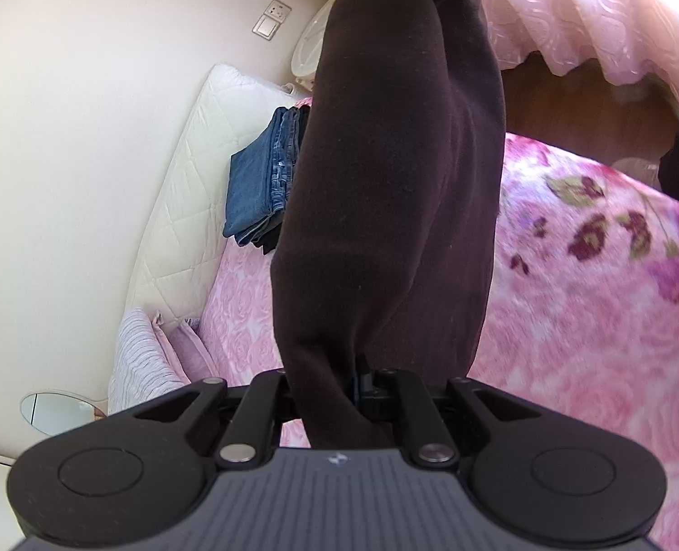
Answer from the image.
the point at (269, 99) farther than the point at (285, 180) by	21.8 cm
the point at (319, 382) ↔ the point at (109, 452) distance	6.5 cm
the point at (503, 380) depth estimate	35.4 cm
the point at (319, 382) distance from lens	10.0 cm
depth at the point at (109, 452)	5.2 cm
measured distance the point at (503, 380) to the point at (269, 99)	96.6 cm
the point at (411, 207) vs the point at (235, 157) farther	The point at (235, 157)
